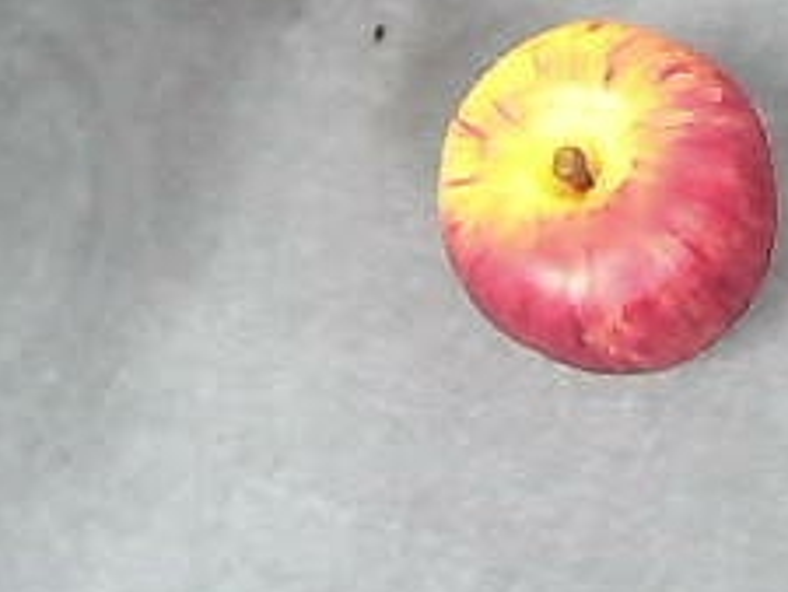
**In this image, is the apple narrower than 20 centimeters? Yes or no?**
Yes

